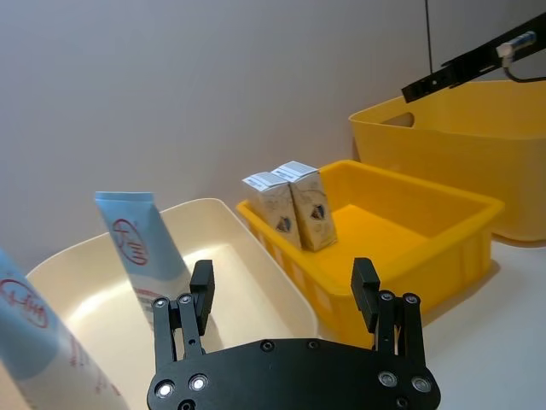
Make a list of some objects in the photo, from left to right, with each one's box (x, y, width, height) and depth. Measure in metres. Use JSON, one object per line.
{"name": "cream plastic bin", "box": [0, 199, 317, 211], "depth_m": 0.444}
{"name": "light blue tube", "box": [96, 192, 94, 131], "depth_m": 0.238}
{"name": "yellow plastic basket", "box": [237, 161, 266, 185], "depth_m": 0.417}
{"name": "small beige carton", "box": [242, 172, 59, 77], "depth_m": 0.374}
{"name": "small beige carton", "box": [271, 161, 66, 90], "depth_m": 0.398}
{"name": "large yellow bin", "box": [350, 81, 196, 160], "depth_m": 0.304}

